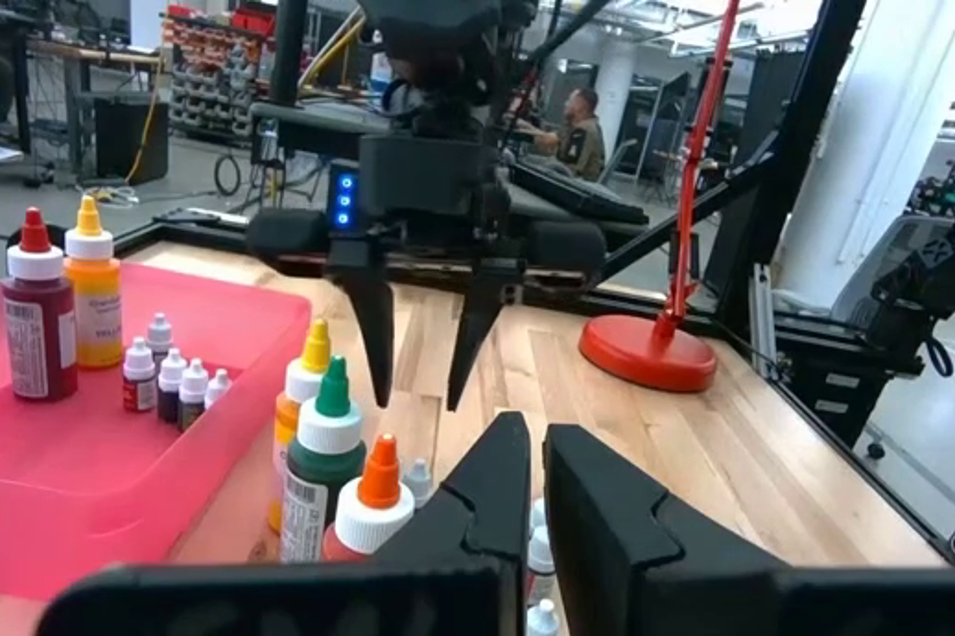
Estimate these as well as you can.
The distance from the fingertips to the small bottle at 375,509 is 122 millimetres.
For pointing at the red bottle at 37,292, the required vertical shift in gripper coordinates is down.
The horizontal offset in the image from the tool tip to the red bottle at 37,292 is 289 millimetres to the left.
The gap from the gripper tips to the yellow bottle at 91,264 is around 418 millimetres.
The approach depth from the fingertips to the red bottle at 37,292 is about 255 millimetres.
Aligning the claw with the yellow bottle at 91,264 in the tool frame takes 285 millimetres to the left and 37 millimetres down.
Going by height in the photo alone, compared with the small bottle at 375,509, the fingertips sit higher.
